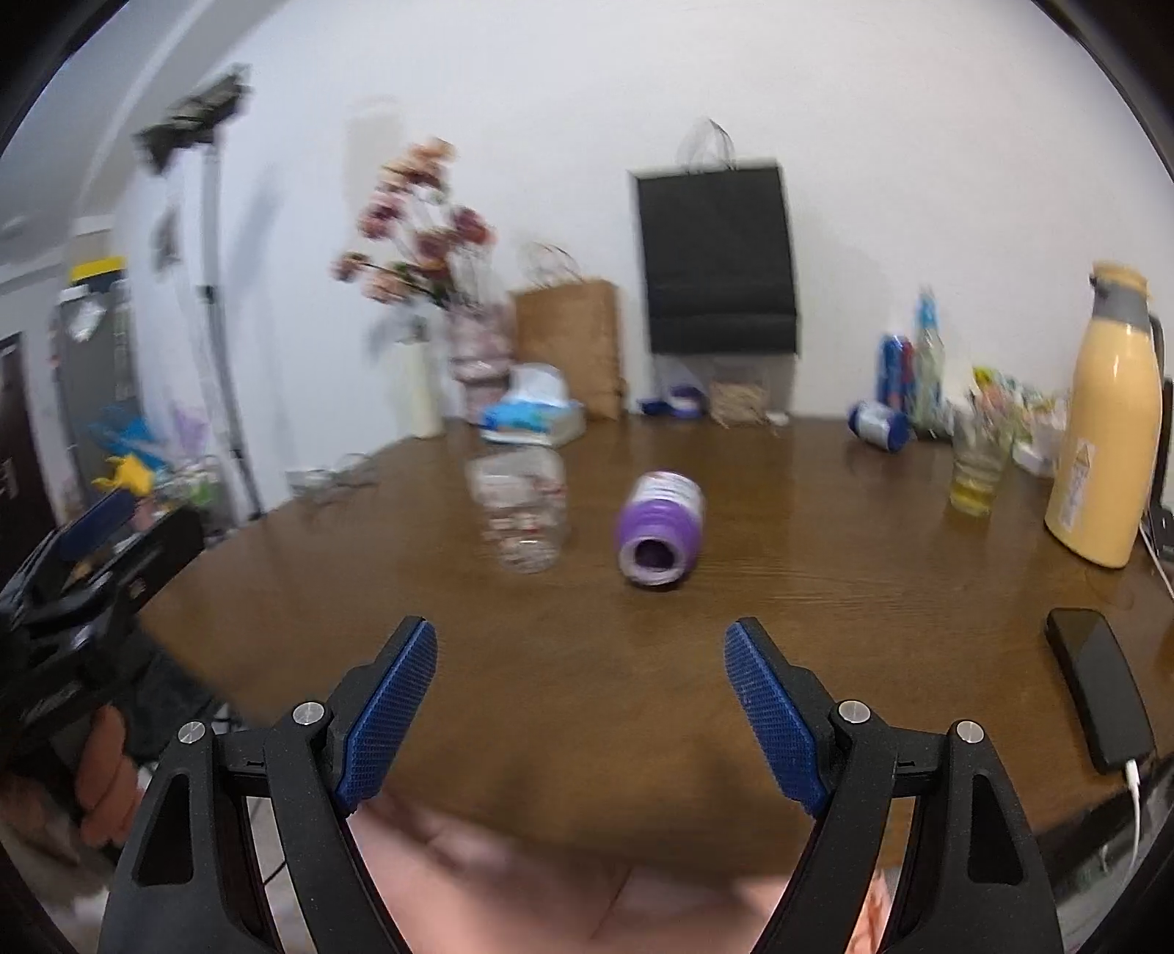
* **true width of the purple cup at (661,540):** 6 cm
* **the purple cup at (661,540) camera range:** 31 cm
